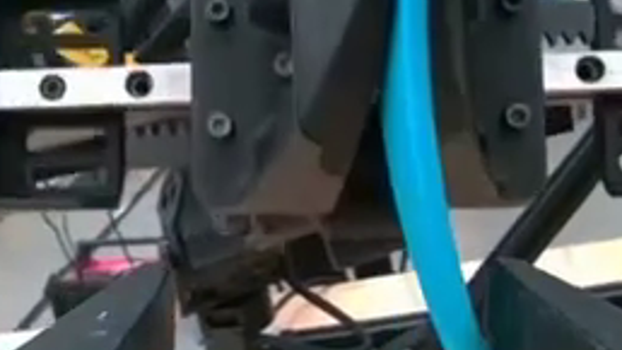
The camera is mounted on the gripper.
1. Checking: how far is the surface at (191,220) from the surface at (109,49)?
Approx. 312 millimetres.
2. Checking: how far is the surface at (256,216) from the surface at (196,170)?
Approx. 17 millimetres.
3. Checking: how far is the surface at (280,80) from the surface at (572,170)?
Approx. 343 millimetres.
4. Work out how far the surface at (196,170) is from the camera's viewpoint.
Approx. 165 millimetres.
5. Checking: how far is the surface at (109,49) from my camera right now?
Approx. 189 millimetres.
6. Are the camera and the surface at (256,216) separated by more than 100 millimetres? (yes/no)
Yes.
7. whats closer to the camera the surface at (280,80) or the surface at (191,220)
The surface at (280,80).
